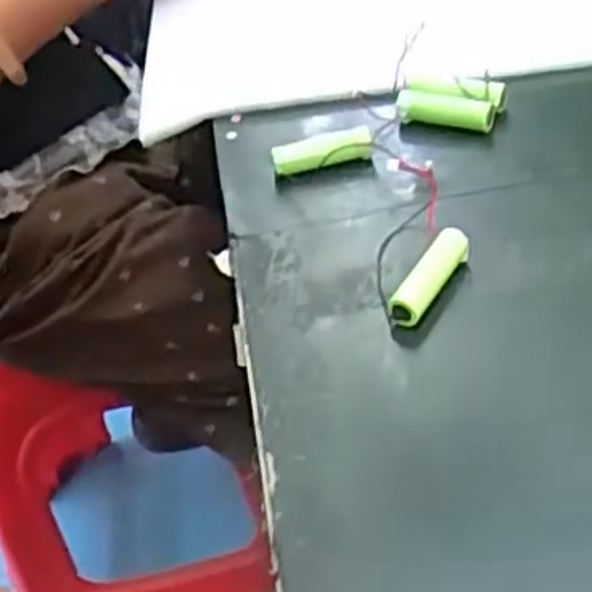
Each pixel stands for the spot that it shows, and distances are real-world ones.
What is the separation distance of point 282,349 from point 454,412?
7.6 centimetres

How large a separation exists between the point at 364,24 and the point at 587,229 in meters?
0.397

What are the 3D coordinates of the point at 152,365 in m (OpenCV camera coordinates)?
(-0.120, 0.059, 0.804)

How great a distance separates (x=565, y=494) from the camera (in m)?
0.319

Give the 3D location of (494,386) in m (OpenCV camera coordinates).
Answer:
(0.075, 0.034, 0.352)

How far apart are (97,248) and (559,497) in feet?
1.705

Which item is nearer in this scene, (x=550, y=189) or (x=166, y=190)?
(x=550, y=189)

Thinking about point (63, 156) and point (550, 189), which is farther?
point (63, 156)

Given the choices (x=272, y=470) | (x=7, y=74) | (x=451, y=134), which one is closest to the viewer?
(x=272, y=470)

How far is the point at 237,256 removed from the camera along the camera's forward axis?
0.444m

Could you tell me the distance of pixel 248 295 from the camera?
0.421m

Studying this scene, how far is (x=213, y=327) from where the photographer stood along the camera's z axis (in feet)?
2.527

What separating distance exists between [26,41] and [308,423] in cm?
42.1

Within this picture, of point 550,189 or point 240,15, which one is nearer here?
point 550,189

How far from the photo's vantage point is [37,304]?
2.574 ft

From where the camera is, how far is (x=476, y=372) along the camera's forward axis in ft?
1.181

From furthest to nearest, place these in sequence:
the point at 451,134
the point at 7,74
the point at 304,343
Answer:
the point at 7,74 → the point at 451,134 → the point at 304,343

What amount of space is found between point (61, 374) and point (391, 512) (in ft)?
1.858

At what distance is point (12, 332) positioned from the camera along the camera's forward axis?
80.0 centimetres

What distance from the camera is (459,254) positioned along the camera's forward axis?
0.405 meters

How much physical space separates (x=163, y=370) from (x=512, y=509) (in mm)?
521

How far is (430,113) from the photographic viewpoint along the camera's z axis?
1.619ft

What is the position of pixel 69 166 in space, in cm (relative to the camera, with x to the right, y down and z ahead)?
(-17.9, -10.2, 78.3)
